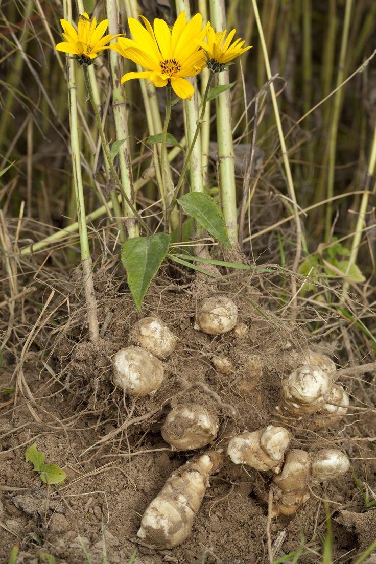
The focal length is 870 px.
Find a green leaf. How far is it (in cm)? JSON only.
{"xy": [143, 262], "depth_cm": 79.7}
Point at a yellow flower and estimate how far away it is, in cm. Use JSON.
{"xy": [165, 51], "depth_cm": 77.8}
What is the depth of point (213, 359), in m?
0.840
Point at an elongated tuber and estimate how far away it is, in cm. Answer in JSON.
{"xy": [179, 502], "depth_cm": 76.4}
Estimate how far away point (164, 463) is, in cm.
83.1
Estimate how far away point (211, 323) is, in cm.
83.1
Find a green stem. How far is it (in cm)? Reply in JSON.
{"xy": [108, 153], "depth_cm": 81.4}
